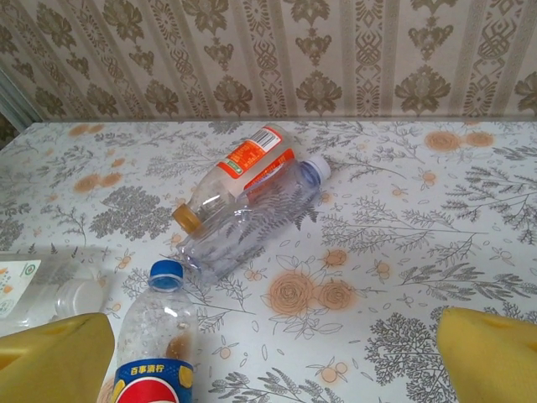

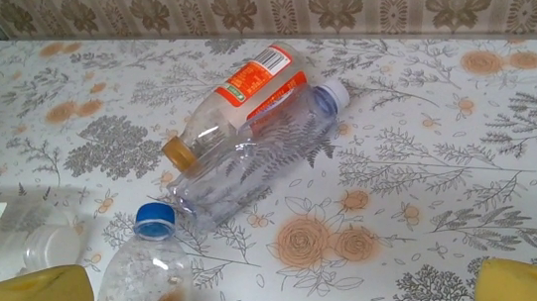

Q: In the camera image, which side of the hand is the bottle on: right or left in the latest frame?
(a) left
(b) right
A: a
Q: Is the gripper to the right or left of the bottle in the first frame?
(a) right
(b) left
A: a
